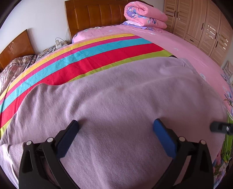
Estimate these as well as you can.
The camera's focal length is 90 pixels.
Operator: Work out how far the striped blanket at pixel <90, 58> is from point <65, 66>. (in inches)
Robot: 2.9 inches
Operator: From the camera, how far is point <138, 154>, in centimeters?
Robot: 8.5 centimeters
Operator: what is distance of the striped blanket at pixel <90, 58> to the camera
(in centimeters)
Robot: 22.2 centimeters
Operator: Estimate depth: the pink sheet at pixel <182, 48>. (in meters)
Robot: 0.614 meters
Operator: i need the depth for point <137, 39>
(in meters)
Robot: 0.319 meters
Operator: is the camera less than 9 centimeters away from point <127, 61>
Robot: No
